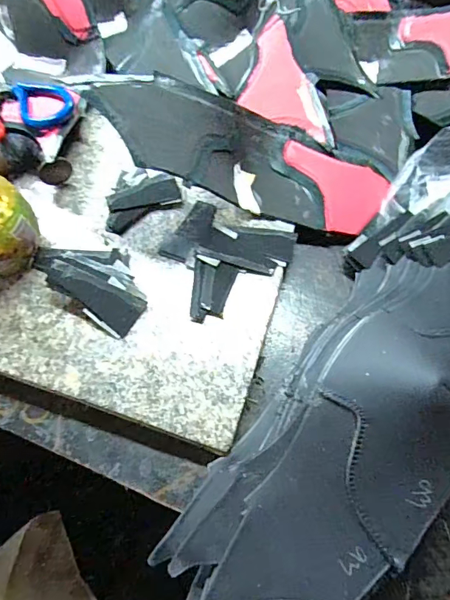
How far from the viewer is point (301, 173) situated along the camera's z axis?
0.405 meters

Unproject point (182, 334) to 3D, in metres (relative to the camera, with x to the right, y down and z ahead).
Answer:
(-0.034, 0.027, 0.342)

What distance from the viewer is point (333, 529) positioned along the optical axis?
0.247 meters

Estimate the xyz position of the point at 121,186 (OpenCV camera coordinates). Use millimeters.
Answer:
(-95, -105, 400)

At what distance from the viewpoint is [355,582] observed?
0.240 m

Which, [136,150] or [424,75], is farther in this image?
[424,75]

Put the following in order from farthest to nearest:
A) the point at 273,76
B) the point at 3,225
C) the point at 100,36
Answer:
1. the point at 100,36
2. the point at 273,76
3. the point at 3,225

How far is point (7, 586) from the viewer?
1.544 feet

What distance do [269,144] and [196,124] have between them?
9.6 cm

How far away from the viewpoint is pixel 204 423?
12.21 inches

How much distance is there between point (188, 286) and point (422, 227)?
20.1 centimetres

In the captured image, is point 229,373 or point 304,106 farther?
point 304,106

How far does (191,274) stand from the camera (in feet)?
1.186

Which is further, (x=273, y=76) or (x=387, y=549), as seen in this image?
(x=273, y=76)

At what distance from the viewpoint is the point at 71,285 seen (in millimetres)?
336

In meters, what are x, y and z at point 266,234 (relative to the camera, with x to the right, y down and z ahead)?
(0.037, -0.058, 0.385)

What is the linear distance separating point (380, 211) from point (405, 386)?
211mm

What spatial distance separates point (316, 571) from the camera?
9.62 inches

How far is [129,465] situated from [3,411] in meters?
0.107

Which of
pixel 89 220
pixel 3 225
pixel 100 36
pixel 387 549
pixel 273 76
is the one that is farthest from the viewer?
pixel 100 36

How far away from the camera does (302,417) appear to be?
0.852 ft

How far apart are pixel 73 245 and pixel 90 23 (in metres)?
0.269

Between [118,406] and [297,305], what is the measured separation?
0.558ft
